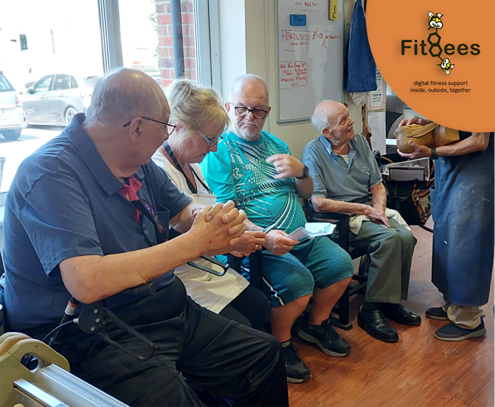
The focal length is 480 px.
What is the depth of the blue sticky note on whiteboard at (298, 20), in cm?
285.5
